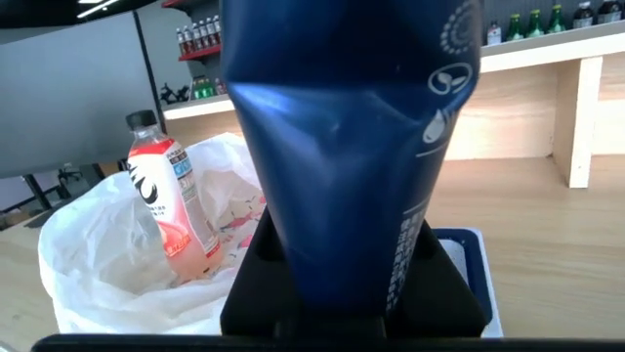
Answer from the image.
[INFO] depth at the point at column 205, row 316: 270 mm
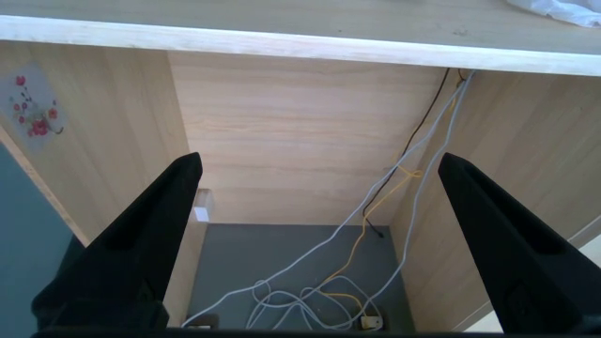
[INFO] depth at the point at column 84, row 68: 424 mm
